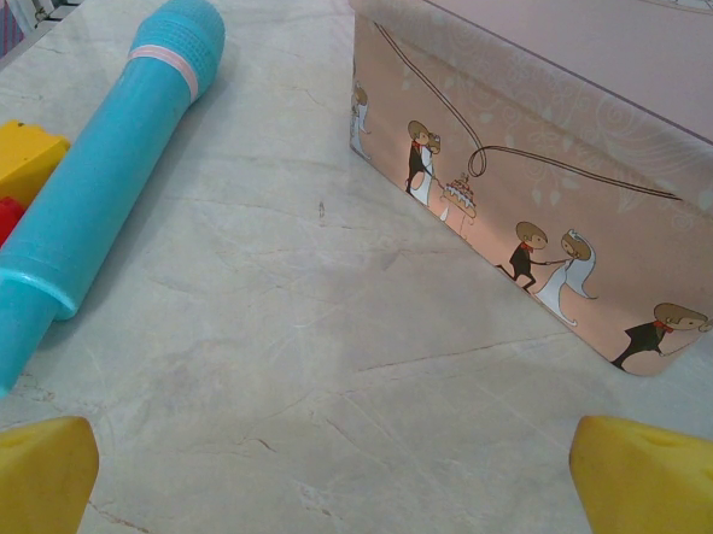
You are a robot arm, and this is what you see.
Q: To head to the teal plastic marker-like cylinder, should the pink tin @ [553, 133] move down or up in the image?
A: down
Q: Hey, the place where the yellow block @ [4, 156] is: how would the teal plastic marker-like cylinder @ [95, 216] have to move to get there, in the camera's left/right, up/down and forward/back?
A: left: 0.044 m, up: 0.026 m, forward: 0.012 m
Q: Is the pink tin @ [553, 133] currently left of the gripper? Answer yes or no.
A: no
